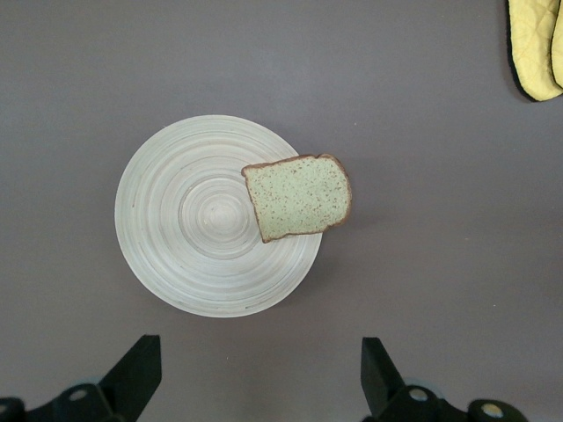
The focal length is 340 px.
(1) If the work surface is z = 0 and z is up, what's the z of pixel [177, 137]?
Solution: About 3.1 centimetres
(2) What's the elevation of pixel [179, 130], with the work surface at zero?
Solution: About 3.3 centimetres
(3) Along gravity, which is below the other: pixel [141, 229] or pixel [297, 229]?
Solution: Pixel [141, 229]
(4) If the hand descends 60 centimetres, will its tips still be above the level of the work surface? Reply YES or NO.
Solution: NO
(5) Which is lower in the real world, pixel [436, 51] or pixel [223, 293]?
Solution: Pixel [436, 51]
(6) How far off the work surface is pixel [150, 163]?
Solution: About 2.7 centimetres
